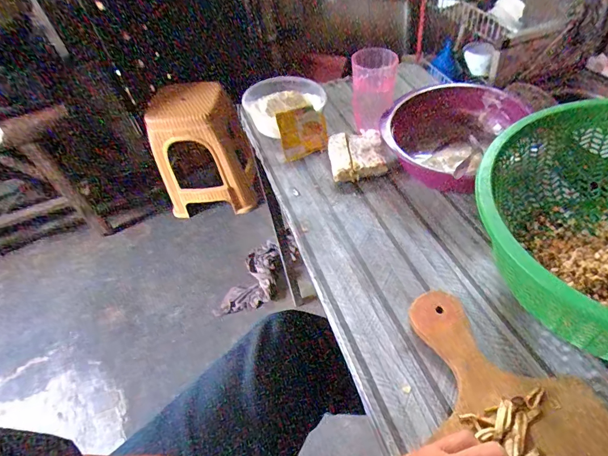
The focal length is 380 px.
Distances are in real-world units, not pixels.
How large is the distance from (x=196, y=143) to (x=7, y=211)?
71.2cm

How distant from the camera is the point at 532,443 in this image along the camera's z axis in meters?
0.308

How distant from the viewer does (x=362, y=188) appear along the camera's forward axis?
0.567m

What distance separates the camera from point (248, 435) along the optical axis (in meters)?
0.539

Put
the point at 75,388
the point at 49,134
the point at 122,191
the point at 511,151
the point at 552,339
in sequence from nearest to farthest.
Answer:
1. the point at 552,339
2. the point at 511,151
3. the point at 75,388
4. the point at 49,134
5. the point at 122,191

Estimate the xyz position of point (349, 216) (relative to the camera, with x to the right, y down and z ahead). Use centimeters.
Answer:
(6.6, -1.7, 53.7)

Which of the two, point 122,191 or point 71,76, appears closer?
point 71,76

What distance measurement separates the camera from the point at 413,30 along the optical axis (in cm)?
174.1

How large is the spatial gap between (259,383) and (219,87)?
3.807ft

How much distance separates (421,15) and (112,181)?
148.1cm

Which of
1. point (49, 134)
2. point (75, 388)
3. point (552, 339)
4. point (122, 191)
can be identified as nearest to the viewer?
point (552, 339)

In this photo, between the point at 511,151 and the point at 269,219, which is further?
the point at 269,219

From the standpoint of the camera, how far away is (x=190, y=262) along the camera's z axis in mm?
1547

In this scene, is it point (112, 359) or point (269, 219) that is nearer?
point (112, 359)

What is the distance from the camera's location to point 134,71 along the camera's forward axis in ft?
4.643

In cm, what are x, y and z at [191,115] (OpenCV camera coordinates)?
(-39.3, -40.1, 139.1)

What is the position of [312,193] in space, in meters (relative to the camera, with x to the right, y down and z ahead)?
(0.015, -0.053, 0.571)

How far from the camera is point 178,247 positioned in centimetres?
162.4

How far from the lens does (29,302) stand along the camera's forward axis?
152.8 cm

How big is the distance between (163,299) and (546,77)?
137.5 centimetres

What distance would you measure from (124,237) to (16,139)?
1.591ft

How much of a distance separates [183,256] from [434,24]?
4.903ft

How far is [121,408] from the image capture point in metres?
1.207
